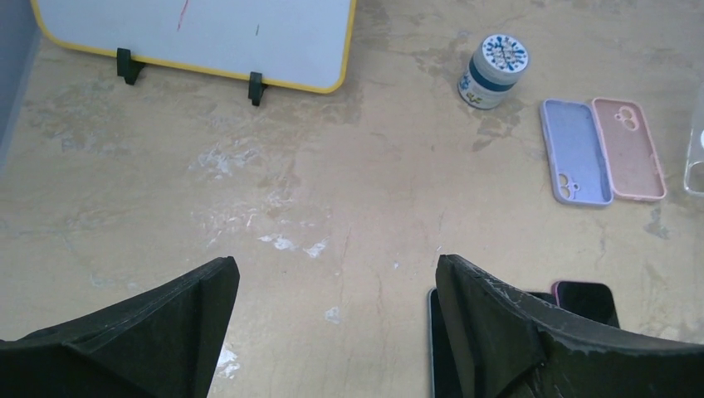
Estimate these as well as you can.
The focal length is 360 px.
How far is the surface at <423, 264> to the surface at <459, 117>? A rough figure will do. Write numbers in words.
Twenty-one centimetres

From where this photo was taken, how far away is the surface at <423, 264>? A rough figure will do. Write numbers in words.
Thirty-nine centimetres

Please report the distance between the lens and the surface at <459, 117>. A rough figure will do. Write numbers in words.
Forty-seven centimetres

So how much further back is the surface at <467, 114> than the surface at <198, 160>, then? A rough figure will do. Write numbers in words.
Seven centimetres

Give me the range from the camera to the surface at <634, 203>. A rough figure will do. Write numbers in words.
Forty-five centimetres

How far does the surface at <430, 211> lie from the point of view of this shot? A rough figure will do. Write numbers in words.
Forty-one centimetres

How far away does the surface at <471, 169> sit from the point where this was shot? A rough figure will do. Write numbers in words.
Forty-four centimetres

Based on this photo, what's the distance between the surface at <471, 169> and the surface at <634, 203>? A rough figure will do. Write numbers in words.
Twenty-two centimetres

